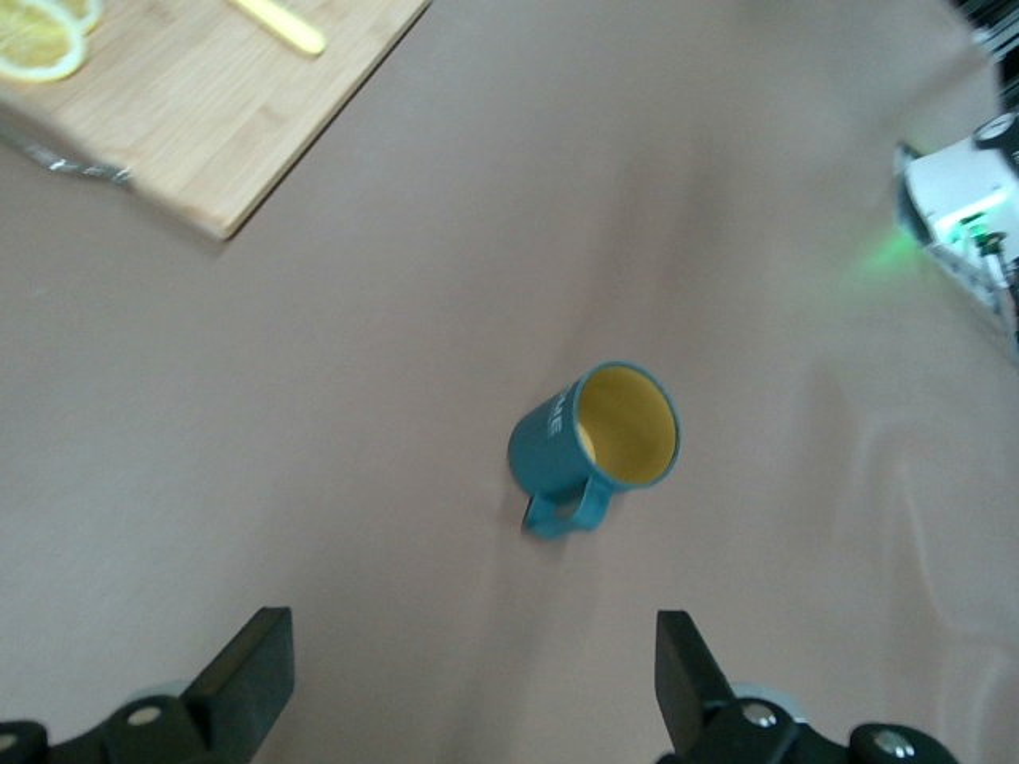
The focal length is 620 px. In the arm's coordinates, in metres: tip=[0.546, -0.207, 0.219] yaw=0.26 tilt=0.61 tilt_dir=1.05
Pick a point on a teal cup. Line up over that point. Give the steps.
Teal cup: at (602, 438)
Where the gripper would land: (327, 614)
Error right in the picture ≈ 0.182 m
Error up in the picture ≈ 0.117 m
Picture right, in the arm's axes = (cos(yaw), sin(yaw)) = (cos(0.26), sin(0.26)) = (0.966, 0.257)
Picture up, in the arm's axes = (-sin(yaw), cos(yaw)) = (-0.257, 0.966)
Move = error right × picture right + error up × picture up = 0.182 × (0.966, 0.257) + 0.117 × (-0.257, 0.966) = (0.146, 0.160) m
Goal = tip + move = (0.546, -0.207) + (0.146, 0.160) = (0.692, -0.047) m
Distance to move = √(0.146² + 0.160²) = 0.217 m
Lined up already (within 0.02 m)? 0.217 ≥ 0.02, so no
